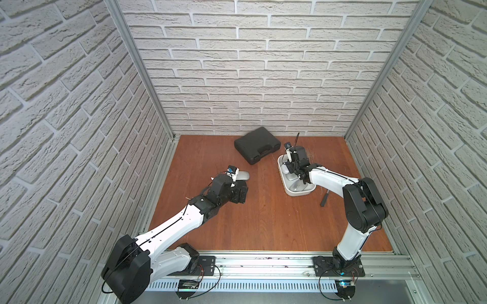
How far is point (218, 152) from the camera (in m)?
1.145
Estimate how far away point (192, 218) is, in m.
0.528
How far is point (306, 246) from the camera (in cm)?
81.1
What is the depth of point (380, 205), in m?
0.511
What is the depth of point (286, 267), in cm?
76.6
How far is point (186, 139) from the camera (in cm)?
121.9
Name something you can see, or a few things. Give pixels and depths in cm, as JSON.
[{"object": "black plastic tool case", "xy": [253, 146], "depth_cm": 111.2}, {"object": "aluminium front rail", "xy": [231, 265], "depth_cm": 76.5}]
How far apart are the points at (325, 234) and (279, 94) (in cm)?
75.4
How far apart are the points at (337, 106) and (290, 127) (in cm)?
30.5
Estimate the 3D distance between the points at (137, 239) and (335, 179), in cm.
57.3
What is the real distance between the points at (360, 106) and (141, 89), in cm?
120.8
